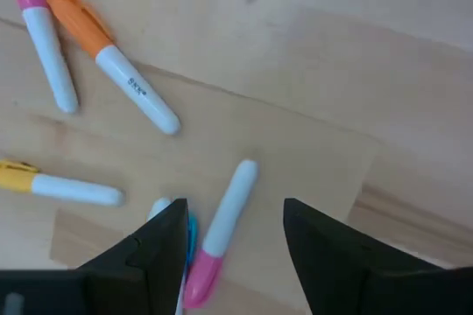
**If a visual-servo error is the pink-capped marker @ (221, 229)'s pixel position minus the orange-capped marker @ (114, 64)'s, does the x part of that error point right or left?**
right

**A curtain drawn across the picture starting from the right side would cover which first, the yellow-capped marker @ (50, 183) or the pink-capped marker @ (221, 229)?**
the pink-capped marker

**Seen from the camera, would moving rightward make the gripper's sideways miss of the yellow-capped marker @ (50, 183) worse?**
yes

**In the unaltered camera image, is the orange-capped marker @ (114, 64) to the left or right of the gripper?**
left

